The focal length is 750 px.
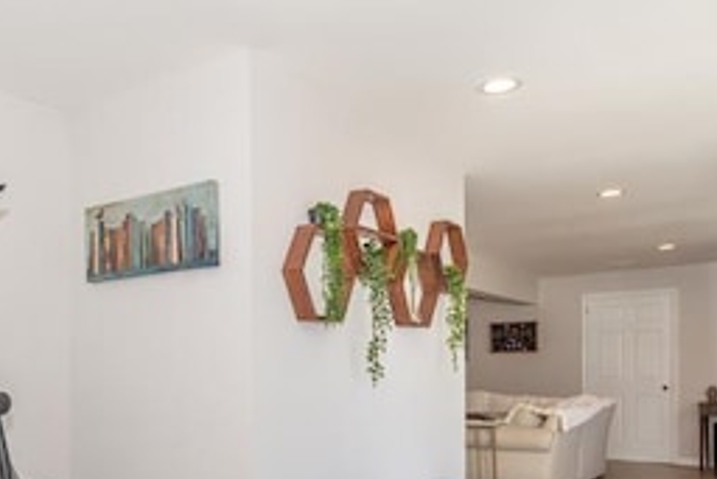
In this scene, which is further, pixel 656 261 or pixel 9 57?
pixel 656 261

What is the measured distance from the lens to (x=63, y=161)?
346cm

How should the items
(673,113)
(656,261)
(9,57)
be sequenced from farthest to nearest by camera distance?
(656,261) > (673,113) > (9,57)

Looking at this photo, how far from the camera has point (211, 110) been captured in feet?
9.93

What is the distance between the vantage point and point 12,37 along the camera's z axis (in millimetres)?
2751

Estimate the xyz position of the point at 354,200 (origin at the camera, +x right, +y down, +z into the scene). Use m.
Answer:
(-0.04, -0.15, 3.40)

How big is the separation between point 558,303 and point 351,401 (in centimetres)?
679

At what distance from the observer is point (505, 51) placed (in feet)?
10.3

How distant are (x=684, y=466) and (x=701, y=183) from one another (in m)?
4.34

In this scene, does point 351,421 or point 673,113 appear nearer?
point 351,421

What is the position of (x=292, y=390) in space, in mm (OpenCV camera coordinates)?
(-276, 619, 2986)

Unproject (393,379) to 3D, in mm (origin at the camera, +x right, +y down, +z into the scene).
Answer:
(157, 712, 3754)

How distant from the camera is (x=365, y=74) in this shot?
10.7 ft

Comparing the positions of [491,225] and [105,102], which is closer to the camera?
[105,102]

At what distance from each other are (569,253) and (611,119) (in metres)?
4.31

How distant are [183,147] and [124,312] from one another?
2.46 ft

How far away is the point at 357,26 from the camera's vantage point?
2843mm

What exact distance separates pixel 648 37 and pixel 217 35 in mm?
1577

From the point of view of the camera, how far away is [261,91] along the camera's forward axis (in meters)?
3.00

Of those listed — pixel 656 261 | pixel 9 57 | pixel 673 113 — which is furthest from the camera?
pixel 656 261

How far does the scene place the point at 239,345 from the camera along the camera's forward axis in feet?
9.20

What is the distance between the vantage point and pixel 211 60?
304cm

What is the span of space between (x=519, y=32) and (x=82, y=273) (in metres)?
2.05
